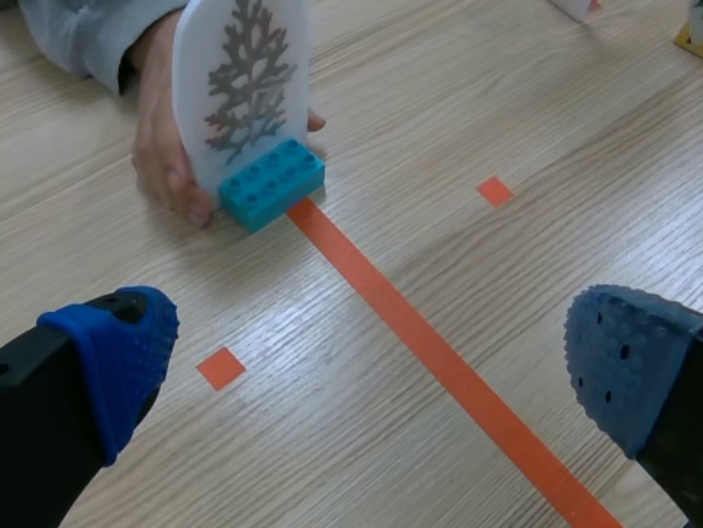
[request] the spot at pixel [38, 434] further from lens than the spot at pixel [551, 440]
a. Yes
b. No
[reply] b. No
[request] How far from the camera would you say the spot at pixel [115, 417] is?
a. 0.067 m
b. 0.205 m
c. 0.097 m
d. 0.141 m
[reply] c. 0.097 m
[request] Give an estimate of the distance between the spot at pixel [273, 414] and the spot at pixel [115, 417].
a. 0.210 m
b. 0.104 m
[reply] a. 0.210 m
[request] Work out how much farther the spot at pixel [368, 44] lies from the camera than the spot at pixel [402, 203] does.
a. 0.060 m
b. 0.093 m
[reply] b. 0.093 m
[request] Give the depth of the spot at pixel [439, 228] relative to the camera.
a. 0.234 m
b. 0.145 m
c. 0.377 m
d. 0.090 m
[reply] c. 0.377 m
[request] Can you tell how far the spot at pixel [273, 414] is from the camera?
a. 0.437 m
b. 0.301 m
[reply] b. 0.301 m
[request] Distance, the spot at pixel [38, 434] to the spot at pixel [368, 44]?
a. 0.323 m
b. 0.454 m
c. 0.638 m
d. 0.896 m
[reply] b. 0.454 m
